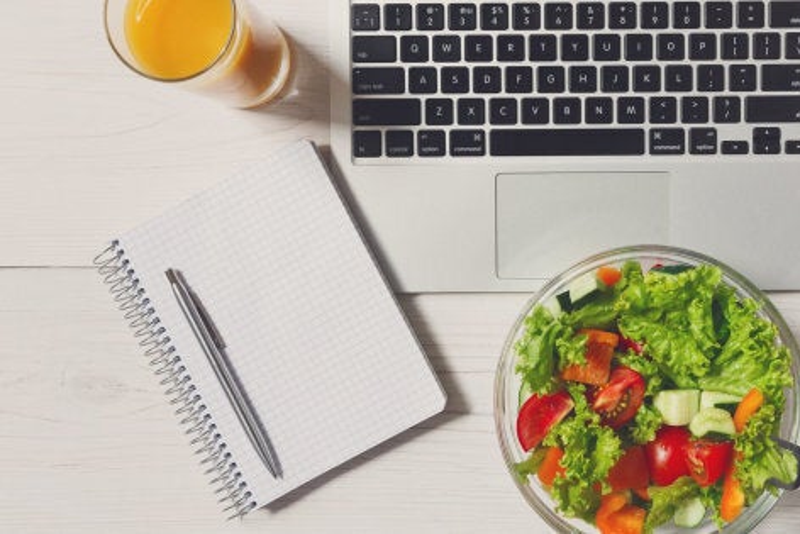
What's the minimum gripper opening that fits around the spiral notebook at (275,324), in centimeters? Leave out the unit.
15.3

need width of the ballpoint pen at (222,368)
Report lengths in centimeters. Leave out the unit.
0.9

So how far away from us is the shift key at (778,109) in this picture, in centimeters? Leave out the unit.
89.5

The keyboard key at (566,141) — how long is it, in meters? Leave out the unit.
0.097

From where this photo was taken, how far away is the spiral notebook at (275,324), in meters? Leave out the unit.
0.908

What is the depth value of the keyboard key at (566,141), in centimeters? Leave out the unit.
89.7

